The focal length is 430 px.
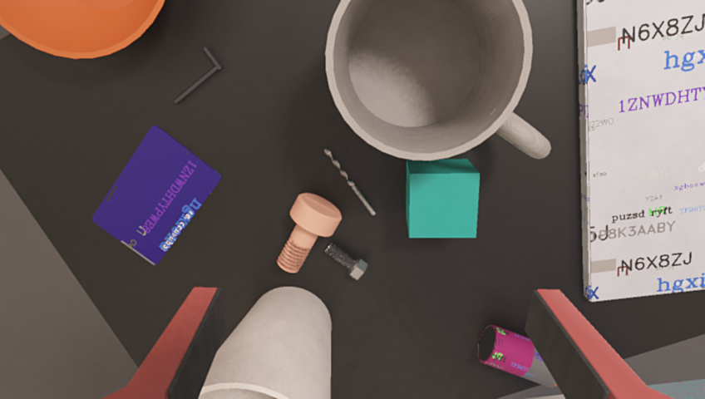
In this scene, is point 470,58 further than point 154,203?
No

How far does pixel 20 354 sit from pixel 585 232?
426 mm

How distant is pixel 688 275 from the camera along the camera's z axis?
0.889 ft

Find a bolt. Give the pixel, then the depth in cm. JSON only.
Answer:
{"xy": [309, 225], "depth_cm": 25.6}

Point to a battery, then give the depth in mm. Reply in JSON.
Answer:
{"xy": [513, 355], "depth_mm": 279}

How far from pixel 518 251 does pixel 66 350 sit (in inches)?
13.60

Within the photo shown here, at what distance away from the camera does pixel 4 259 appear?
0.314 m

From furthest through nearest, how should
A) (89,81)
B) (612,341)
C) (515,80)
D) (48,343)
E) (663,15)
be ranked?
(48,343) → (612,341) → (89,81) → (663,15) → (515,80)

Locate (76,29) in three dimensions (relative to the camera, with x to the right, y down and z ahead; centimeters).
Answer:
(-15.7, -9.7, 24.6)

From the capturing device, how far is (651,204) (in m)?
0.260

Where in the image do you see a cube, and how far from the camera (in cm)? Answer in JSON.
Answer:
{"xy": [441, 198], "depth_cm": 23.8}

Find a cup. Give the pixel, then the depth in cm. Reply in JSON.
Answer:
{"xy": [275, 351], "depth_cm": 22.3}

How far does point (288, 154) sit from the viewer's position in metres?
0.275

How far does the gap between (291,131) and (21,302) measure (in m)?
0.248

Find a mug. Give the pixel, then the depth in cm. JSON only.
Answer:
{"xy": [432, 74], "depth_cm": 25.1}

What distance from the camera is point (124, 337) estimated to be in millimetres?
326

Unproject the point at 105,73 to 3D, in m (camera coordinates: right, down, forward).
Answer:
(-0.154, -0.078, 0.268)

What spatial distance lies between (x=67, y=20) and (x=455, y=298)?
0.294 metres

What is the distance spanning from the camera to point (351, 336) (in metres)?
0.312

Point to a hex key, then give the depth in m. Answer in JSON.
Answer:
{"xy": [203, 78], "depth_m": 0.261}

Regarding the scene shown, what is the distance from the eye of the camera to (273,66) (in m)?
0.260

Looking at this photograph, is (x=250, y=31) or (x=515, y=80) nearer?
(x=515, y=80)

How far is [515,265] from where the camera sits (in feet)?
0.942
